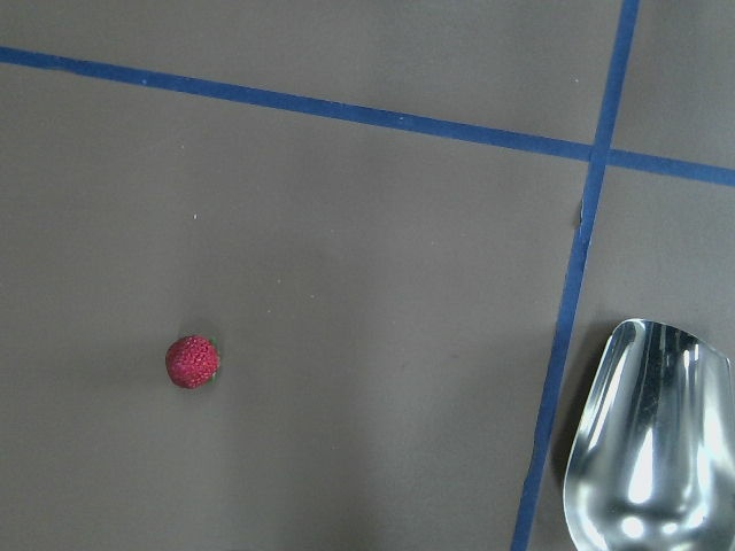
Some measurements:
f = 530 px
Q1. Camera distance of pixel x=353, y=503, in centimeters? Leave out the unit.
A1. 33.7

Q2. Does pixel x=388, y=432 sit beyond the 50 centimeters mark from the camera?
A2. Nope

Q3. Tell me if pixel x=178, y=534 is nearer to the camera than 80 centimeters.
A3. Yep

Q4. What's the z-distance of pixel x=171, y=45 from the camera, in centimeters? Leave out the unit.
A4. 33.2

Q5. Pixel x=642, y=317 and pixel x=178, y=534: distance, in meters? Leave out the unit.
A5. 0.324

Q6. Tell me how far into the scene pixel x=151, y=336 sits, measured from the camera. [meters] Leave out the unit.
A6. 0.340

